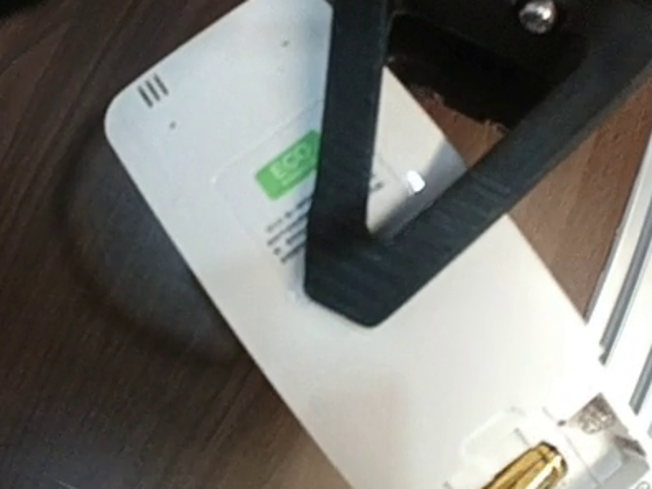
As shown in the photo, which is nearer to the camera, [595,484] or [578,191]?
[595,484]

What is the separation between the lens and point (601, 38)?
0.081 meters

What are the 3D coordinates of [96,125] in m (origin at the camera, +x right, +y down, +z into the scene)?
(-0.096, -0.050, 0.216)

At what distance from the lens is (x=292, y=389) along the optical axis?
0.099m

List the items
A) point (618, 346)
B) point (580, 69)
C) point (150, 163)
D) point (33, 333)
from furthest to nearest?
point (618, 346) → point (33, 333) → point (150, 163) → point (580, 69)

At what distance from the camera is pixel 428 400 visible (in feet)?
0.318

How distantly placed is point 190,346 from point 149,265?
3.5 cm

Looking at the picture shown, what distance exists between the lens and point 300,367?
0.099 m

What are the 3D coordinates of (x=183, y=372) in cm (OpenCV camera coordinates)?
(-5.5, 4.9, 20.5)

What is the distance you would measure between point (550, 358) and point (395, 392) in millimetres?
30

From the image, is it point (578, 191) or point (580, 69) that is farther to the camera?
point (578, 191)

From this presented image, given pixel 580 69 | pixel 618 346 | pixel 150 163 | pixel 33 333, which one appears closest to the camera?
pixel 580 69

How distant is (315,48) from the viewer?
10.6 cm

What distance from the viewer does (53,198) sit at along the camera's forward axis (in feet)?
0.687

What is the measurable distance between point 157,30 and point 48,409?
6.56 inches

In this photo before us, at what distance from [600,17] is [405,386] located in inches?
2.89

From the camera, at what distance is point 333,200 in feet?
0.314

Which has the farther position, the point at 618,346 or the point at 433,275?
the point at 618,346

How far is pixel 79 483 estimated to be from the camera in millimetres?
194

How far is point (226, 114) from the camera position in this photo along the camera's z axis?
0.345 ft

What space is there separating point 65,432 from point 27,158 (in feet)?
0.375

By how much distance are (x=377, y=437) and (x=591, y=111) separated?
0.069 metres

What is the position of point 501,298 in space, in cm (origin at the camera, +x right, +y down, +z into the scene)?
(3.2, 1.0, 9.8)
